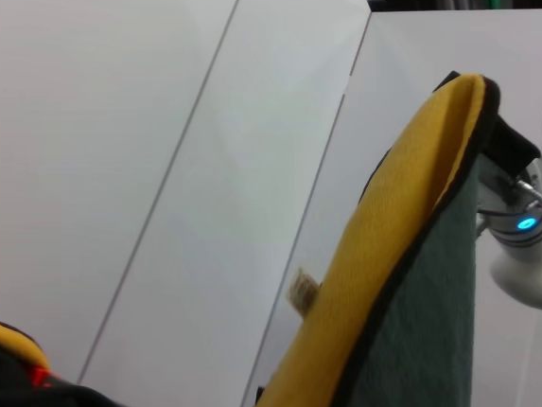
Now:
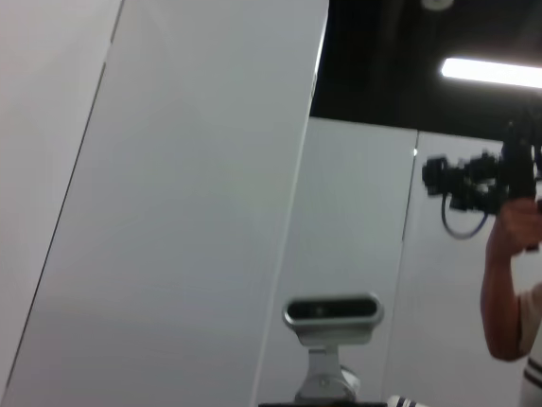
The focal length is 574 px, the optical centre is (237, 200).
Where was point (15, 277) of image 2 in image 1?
[258, 288]
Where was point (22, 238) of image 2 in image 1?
[266, 251]
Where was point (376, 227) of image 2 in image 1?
out of view
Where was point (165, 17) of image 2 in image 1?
[405, 47]
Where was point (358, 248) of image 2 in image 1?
out of view
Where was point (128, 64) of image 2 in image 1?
[366, 94]
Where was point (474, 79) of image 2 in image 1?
out of view
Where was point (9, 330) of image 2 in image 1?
[251, 341]
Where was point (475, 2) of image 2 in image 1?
out of view
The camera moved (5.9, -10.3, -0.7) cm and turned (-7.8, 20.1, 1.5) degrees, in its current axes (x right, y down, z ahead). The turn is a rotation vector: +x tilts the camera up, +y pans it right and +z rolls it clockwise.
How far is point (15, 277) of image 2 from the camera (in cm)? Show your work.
Match in image 1: (258, 288)
Lens distortion: small
Without the rotation = (258, 288) rotated by (7.8, -20.1, -1.5) degrees = (53, 213)
Shift in y = 213 − 277 = -64 px
Pixels from centre = 213 − 200 = 13 px
Depth = (focal length × move down − pixels from centre × move ahead) ÷ shift = (574 × (-10.3) − 13 × (-0.7)) ÷ (-64) = (-5912.2 − (-9.1)) ÷ (-64) = -5903.1 ÷ (-64) = 92.2 cm
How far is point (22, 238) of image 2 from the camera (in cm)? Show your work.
Match in image 1: (266, 251)
Lens distortion: small
Without the rotation = (266, 251) rotated by (7.8, -20.1, -1.5) degrees = (59, 174)
Shift in y = 174 − 238 = -64 px
Pixels from centre = 174 − 200 = -26 px
Depth = (focal length × move down − pixels from centre × move ahead) ÷ shift = (574 × (-10.3) − (-26) × (-0.7)) ÷ (-64) = (-5912.2 − 18.2) ÷ (-64) = -5930.4 ÷ (-64) = 92.7 cm
